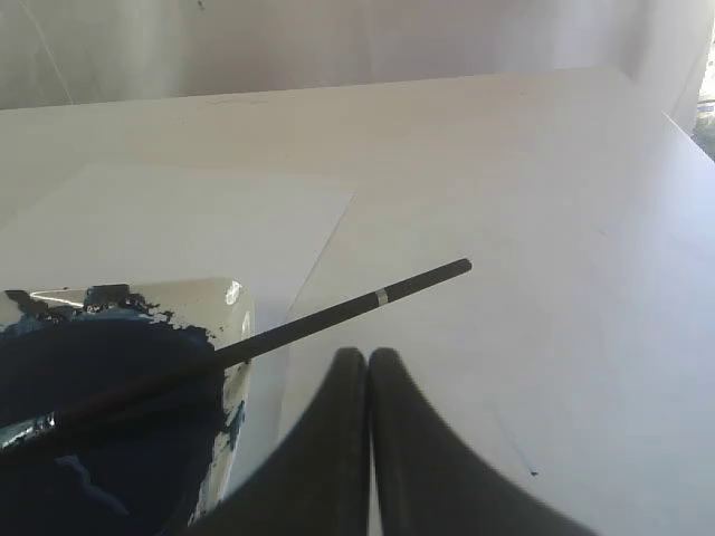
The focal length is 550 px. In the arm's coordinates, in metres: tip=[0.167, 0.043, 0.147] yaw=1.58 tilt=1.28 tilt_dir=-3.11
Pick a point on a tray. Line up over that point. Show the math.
Tray: at (229, 307)
Spot straight below the gripper: below the image
Gap right in the image ≈ -0.093 m
Gap up in the image ≈ 0.187 m
Image right, in the arm's axes = (cos(yaw), sin(yaw)) = (cos(1.58), sin(1.58)) = (-0.009, 1.000)
Image up, in the arm's axes = (-sin(yaw), cos(yaw)) = (-1.000, -0.009)
Move = gap right × image right + gap up × image up = -0.093 × (-0.009, 1.000) + 0.187 × (-1.000, -0.009) = (-0.186, -0.095) m
Target = tip + move = (0.167, 0.043) + (-0.186, -0.095) = (-0.019, -0.052) m
Length of the move = √((-0.186)² + (-0.095)²) = 0.209 m
Already lined up (within 0.02 m)? 0.209 ≥ 0.02, so no
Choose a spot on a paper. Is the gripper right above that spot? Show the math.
Paper: at (191, 223)
Spot straight below the gripper: below the image
Gap right in the image ≈ -0.153 m
Gap up in the image ≈ 0.312 m
Image right, in the arm's axes = (cos(yaw), sin(yaw)) = (cos(1.58), sin(1.58)) = (-0.009, 1.000)
Image up, in the arm's axes = (-sin(yaw), cos(yaw)) = (-1.000, -0.009)
Move = gap right × image right + gap up × image up = -0.153 × (-0.009, 1.000) + 0.312 × (-1.000, -0.009) = (-0.311, -0.156) m
Target = tip + move = (0.167, 0.043) + (-0.311, -0.156) = (-0.144, -0.113) m
Length of the move = √((-0.311)² + (-0.156)²) = 0.348 m
Lined up (within 0.02 m)? 0.348 ≥ 0.02, so no
